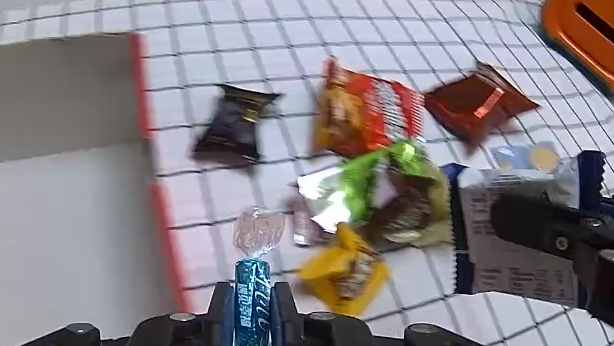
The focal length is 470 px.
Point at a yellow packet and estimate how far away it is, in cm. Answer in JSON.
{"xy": [343, 272], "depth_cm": 29.2}
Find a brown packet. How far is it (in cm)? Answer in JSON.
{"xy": [478, 103], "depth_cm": 39.0}
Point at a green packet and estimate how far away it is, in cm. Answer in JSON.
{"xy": [381, 191], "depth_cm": 31.5}
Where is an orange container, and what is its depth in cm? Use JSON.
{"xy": [603, 31], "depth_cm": 46.7}
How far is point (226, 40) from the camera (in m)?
0.456
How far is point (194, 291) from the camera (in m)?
0.299
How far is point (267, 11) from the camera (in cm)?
49.4
